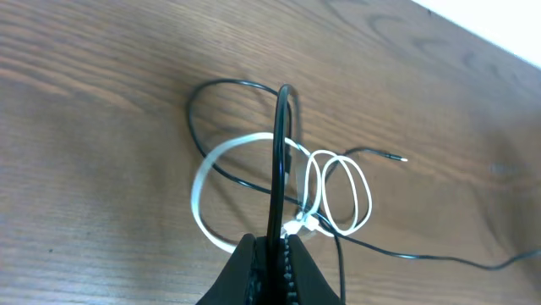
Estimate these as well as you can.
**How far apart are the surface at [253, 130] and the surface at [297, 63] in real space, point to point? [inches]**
approx. 5 inches

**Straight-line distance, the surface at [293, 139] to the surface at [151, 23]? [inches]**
approx. 8 inches

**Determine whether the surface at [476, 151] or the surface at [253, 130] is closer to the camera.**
the surface at [253, 130]

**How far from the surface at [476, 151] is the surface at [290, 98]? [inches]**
approx. 14 inches

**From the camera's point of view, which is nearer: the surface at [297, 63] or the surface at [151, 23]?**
the surface at [151, 23]

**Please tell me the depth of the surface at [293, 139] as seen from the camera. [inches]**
approx. 13 inches

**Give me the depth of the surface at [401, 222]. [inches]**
approx. 14 inches

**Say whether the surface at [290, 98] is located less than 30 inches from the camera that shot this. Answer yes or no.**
yes

